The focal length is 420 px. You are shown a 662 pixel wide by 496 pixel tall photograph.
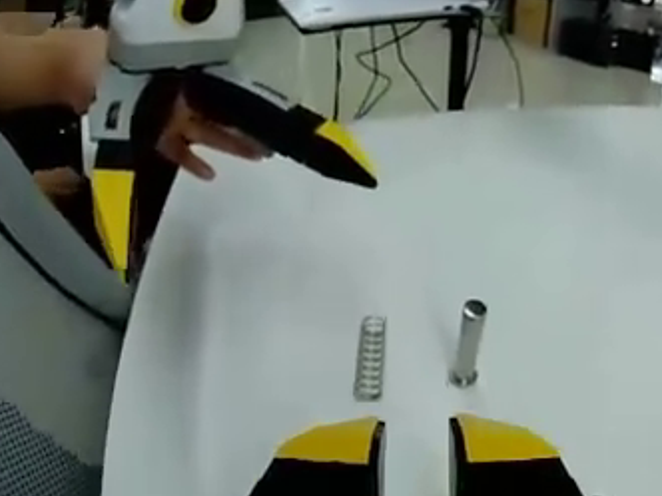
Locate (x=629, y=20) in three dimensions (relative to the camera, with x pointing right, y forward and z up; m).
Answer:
(3.429, 3.563, 2.755)

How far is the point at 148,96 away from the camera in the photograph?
0.712 feet

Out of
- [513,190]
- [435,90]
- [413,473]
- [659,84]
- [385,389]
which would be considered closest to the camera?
[413,473]

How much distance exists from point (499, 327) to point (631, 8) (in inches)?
216.91

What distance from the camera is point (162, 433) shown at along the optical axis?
214mm

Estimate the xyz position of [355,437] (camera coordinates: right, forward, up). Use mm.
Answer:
(5, 98, -47)

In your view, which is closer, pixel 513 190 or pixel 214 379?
pixel 214 379

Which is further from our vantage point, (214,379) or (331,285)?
(331,285)

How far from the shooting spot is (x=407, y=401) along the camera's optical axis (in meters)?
0.218

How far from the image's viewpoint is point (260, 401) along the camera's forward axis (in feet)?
0.746

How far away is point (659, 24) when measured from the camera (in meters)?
3.498

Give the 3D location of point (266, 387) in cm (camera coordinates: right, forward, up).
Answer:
(-3.9, 23.5, -8.0)

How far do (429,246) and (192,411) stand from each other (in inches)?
8.34

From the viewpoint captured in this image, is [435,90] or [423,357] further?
[435,90]

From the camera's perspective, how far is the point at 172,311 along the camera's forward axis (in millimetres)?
294

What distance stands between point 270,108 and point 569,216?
27.5 centimetres

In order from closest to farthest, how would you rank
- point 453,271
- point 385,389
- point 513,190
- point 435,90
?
point 385,389 < point 453,271 < point 513,190 < point 435,90

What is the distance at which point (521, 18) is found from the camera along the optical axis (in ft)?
13.803

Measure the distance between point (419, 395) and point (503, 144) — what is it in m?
0.359

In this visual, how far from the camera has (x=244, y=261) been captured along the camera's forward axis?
1.088 ft

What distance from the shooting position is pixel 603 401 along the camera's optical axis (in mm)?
192

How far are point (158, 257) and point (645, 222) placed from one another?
0.447 metres

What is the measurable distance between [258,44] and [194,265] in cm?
487.0
